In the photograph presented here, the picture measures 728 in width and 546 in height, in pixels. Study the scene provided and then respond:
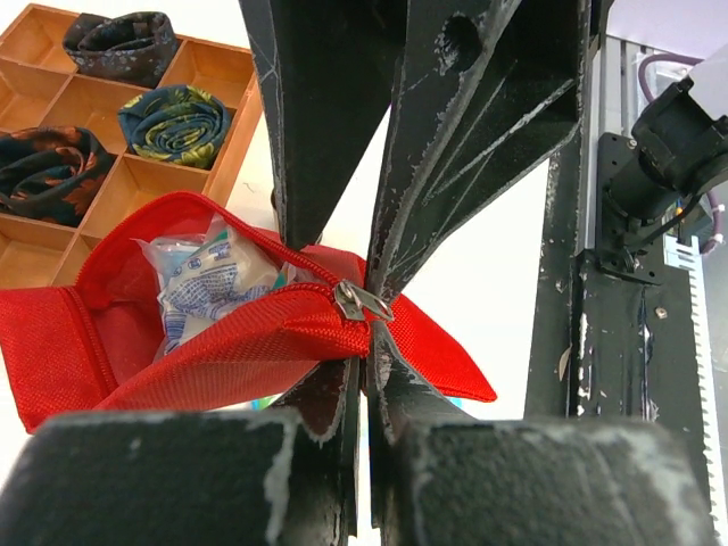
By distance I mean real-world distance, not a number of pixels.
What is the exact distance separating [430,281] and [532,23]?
0.336m

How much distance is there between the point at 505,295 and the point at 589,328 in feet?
0.278

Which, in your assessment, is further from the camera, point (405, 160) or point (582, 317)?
point (582, 317)

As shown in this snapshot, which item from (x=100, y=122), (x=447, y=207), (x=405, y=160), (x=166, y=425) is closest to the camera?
(x=166, y=425)

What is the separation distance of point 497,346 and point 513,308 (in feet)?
0.142

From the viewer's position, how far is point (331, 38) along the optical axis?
0.117m

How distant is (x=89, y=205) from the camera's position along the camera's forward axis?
37.9 centimetres

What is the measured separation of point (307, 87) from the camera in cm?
11.9

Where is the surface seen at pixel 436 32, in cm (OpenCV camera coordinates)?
(1.2, -4.3, 7.9)

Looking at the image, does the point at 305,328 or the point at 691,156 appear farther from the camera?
the point at 691,156

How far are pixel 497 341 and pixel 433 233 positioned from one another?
1.005 ft

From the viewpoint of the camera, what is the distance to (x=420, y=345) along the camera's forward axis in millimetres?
161

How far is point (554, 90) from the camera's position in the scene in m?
0.106

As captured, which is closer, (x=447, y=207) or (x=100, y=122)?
(x=447, y=207)

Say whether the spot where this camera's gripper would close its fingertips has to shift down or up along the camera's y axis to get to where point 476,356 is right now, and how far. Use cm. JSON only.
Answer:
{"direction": "down", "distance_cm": 5.6}

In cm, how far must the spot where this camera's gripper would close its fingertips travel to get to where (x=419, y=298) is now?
27.0

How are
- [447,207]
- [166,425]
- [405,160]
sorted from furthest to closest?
[447,207] → [405,160] → [166,425]

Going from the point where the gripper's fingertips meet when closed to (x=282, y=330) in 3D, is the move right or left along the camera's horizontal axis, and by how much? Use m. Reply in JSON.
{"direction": "left", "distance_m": 0.017}

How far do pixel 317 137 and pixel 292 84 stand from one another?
0.019 meters

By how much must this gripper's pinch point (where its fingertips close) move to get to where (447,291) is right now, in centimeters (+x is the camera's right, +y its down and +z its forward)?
(7.4, -0.1, 27.0)

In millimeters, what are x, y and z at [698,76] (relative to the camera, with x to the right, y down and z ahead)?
(269, -160, 360)

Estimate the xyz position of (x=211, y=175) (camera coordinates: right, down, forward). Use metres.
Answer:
(-0.144, -0.087, 0.397)

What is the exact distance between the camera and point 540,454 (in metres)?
0.032

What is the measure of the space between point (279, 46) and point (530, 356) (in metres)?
0.373

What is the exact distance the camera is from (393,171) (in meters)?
0.102

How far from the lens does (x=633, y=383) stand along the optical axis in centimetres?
39.8

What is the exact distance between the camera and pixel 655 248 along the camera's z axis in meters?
0.468
